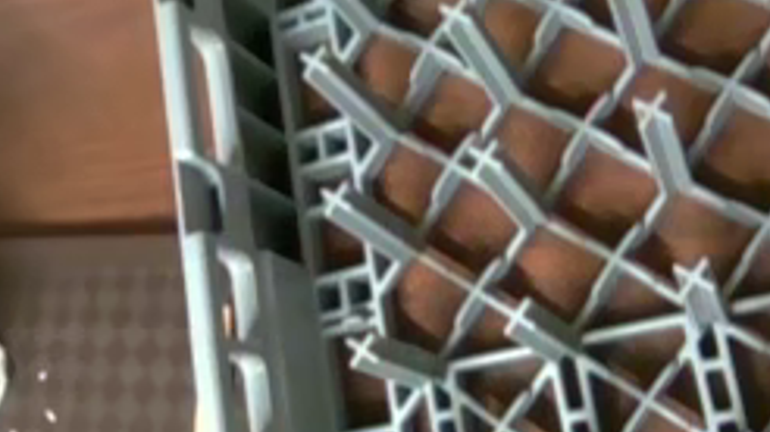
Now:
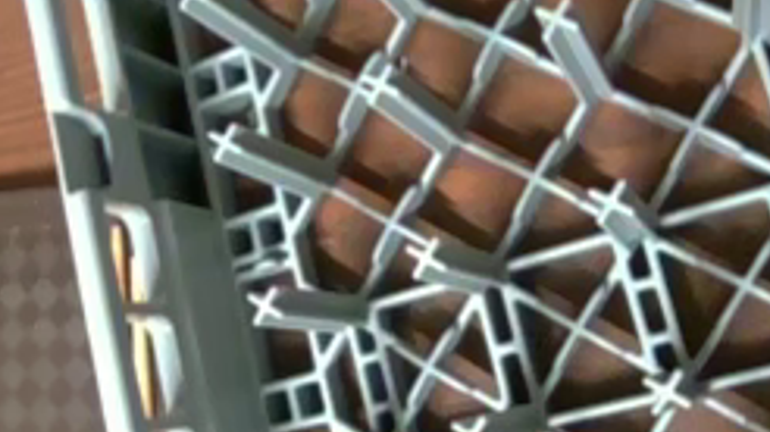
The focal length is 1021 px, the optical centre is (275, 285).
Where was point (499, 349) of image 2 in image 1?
[569, 415]
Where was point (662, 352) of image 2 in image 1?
[726, 429]
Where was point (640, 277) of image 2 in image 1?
[708, 357]
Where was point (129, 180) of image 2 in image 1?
[238, 229]
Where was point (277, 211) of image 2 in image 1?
[366, 272]
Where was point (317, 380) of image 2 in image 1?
out of view
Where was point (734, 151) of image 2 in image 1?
out of view
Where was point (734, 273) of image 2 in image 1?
out of view
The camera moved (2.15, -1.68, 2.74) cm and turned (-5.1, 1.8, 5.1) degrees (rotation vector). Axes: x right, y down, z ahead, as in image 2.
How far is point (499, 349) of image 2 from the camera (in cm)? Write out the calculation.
In image 1: (569, 415)
Lens distortion: small
With the camera's turn undone = (569, 415) rotated by (5.1, -1.8, -5.1) degrees = (539, 298)
Shift in y = 298 - 349 = -51 px
Pixels from centre = 298 - 285 = 13 px
Depth = (focal length · move down - pixels from centre · move ahead) / shift = (1021 · (-1.68) - 13 · 2.74) / (-51) = (-1715.28 - 35.62) / (-51) = -1750.9 / (-51) = 34.3 cm
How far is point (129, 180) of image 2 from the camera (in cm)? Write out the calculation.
In image 1: (238, 229)
Lens distortion: small
With the camera's turn undone = (238, 229) rotated by (5.1, -1.8, -5.1) degrees = (196, 142)
Shift in x = 196 - 129 = 67 px
Pixels from centre = 196 - 275 = -79 px
Depth = (focal length · move right - pixels from centre · move ahead) / shift = (1021 · 2.15 - (-79) · 2.74) / 67 = (2195.15 - (-216.46)) / 67 = 2411.61 / 67 = 36.0 cm
